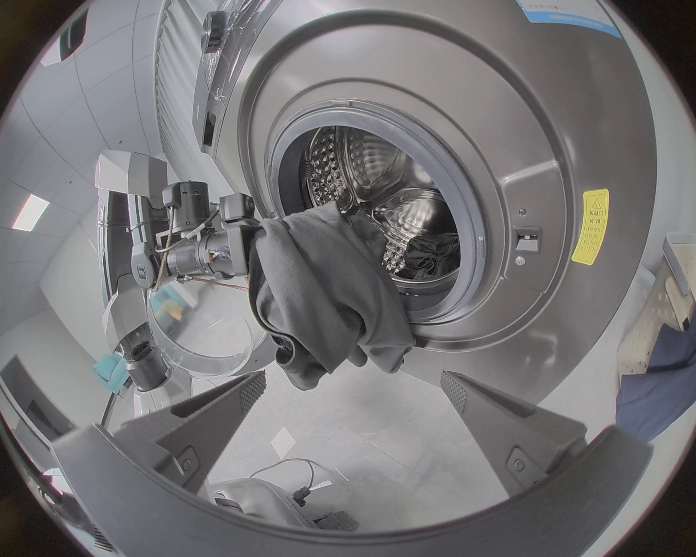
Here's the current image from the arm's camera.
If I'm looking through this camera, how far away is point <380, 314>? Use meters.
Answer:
0.206
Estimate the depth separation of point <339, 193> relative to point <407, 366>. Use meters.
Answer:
0.089
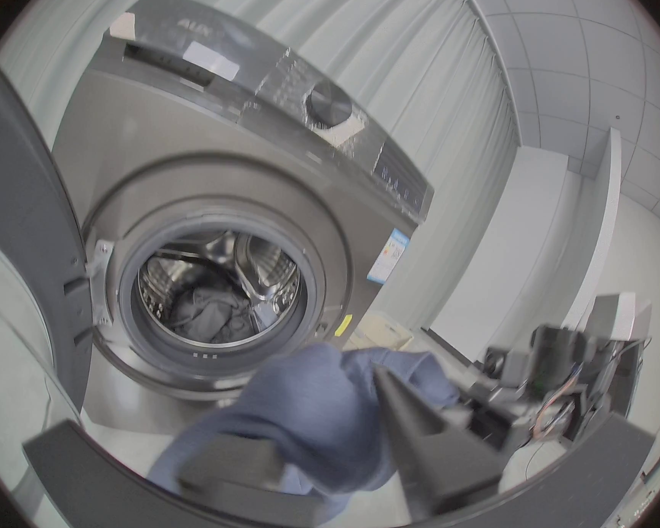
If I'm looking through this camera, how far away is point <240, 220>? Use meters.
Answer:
0.231
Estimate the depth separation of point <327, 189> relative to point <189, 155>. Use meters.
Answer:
0.092
